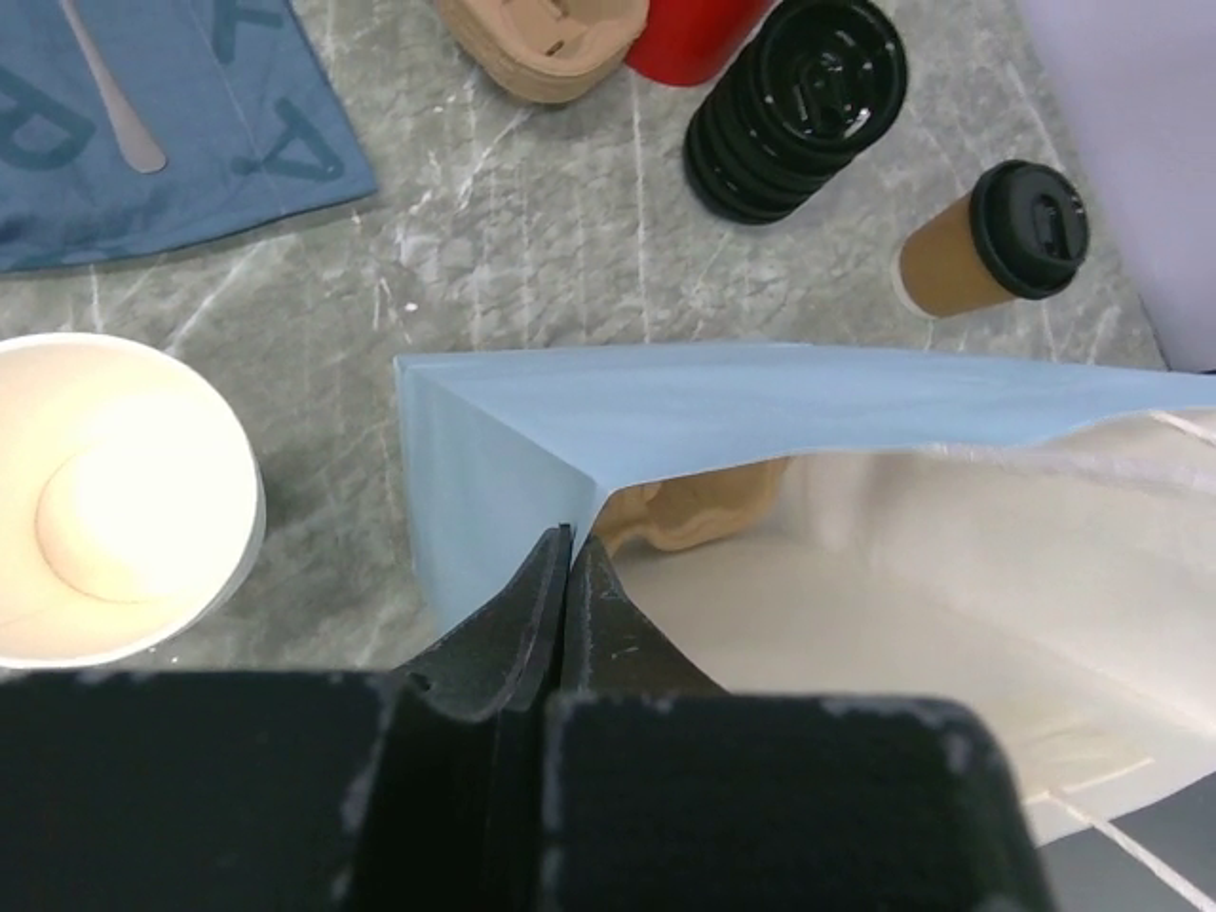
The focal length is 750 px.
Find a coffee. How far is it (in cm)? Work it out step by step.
Position in the image: (1007, 242)
Endpoints: (953, 202), (1033, 299)
Size in pixels = sqrt((1033 - 953)^2 + (299 - 202)^2) = 126 px
Actual size ≈ 7.8 cm
Distance from the camera = focal length * actual size / size in pixels = 750 * 7.8 / 126 = 46.4 cm
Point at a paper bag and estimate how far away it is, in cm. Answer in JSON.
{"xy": [985, 536], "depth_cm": 29.1}
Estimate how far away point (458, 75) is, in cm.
43.3
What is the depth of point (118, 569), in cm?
26.4
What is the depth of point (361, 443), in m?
0.384
